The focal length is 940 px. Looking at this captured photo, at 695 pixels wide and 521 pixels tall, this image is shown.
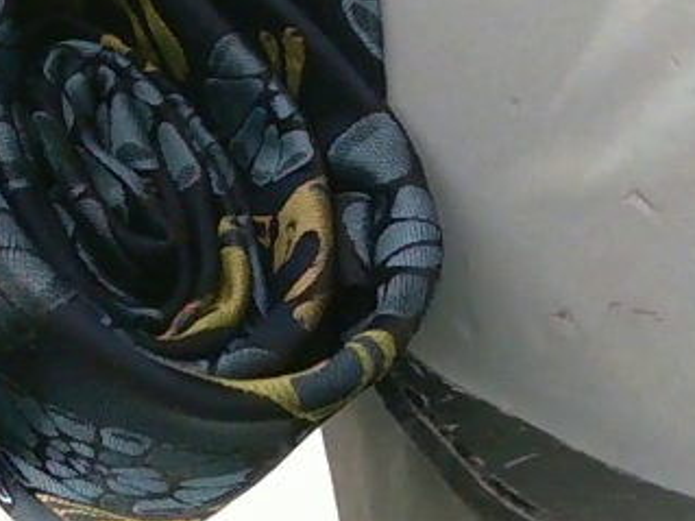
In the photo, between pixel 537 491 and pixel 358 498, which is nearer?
pixel 537 491

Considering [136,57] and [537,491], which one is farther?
[136,57]

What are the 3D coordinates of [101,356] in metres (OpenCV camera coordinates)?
(-0.024, 0.009, 0.090)

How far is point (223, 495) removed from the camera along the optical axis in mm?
111

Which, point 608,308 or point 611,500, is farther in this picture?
point 608,308

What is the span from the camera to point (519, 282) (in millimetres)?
128

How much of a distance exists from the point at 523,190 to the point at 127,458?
5.8 cm

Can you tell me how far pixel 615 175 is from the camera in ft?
0.369

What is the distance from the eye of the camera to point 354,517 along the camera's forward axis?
126mm

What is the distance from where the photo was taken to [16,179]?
96mm

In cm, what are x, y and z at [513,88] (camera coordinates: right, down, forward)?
(1.9, -2.1, 11.7)

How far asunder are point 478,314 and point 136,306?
0.164ft

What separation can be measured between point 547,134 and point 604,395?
3.4 centimetres

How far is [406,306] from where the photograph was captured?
11.5 centimetres

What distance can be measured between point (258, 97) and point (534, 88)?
0.034 metres

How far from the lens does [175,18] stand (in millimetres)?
120

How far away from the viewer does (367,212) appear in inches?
4.76

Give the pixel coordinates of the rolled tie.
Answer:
(142, 123)
